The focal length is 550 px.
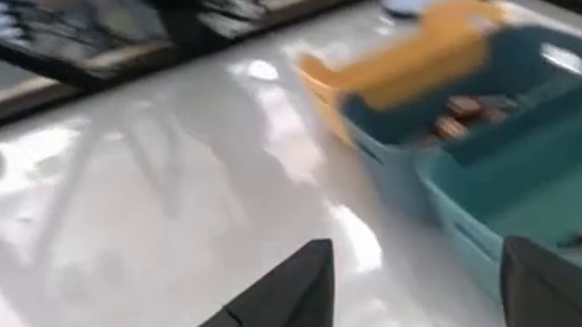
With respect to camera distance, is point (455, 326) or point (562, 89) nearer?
point (455, 326)

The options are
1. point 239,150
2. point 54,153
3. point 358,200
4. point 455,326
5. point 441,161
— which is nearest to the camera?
point 455,326

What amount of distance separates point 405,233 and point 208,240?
0.129m

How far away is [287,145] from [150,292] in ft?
0.524

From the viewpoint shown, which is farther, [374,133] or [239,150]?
[239,150]

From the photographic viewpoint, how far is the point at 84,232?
423 millimetres

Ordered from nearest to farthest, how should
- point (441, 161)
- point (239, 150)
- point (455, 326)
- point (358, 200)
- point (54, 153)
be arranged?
point (455, 326), point (441, 161), point (358, 200), point (239, 150), point (54, 153)

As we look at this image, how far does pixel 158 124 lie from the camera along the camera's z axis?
55.6cm

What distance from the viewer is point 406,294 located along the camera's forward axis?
271mm

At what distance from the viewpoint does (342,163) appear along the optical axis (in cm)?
39.1

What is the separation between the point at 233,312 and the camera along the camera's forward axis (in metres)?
0.075

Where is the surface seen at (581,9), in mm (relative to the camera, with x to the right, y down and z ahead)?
(277, -148, 496)

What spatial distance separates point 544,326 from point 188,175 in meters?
0.381

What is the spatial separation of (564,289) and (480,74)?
33.7 cm

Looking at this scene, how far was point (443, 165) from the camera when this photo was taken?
0.272 m

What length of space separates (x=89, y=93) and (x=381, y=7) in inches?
15.27

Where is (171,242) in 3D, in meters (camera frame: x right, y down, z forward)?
(-0.077, 0.052, 0.373)

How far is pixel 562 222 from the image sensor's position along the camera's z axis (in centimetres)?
27.6

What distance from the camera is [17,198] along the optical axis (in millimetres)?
517

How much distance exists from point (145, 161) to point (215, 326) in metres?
0.434

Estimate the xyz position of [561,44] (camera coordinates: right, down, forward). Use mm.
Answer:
(173, -77, 334)

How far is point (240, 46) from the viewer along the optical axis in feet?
2.430

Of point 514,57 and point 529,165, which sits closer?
point 529,165
